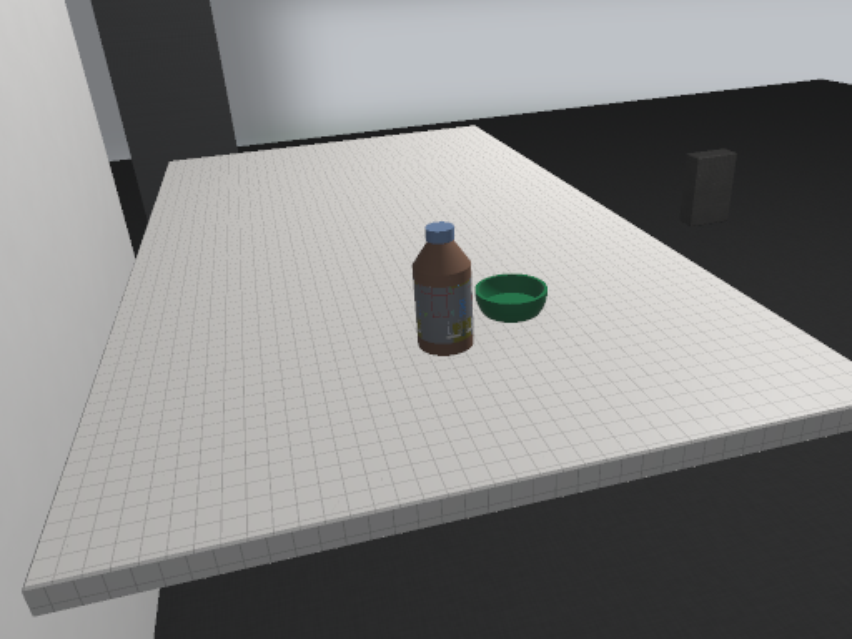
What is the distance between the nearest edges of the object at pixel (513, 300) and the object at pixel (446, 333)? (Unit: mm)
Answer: About 34 mm
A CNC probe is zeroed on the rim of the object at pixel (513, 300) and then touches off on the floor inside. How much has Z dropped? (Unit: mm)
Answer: About 22 mm
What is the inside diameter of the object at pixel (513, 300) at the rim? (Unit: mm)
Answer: About 77 mm
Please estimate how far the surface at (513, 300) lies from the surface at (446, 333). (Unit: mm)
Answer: About 143 mm
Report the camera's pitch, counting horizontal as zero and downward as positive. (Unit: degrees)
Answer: About 27°
